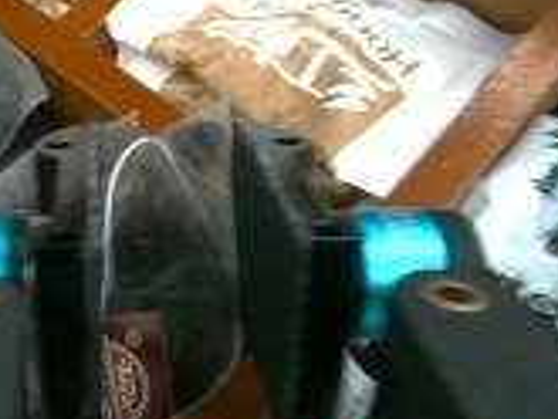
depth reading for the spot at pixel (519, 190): 11.8 cm
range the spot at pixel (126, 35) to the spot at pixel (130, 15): 0.4 cm
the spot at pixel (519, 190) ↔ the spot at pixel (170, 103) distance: 5.3 cm
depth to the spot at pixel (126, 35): 12.7 cm
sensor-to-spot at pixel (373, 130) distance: 12.1 cm
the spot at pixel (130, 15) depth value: 12.7 cm
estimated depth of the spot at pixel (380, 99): 12.4 cm
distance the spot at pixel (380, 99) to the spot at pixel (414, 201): 2.0 cm
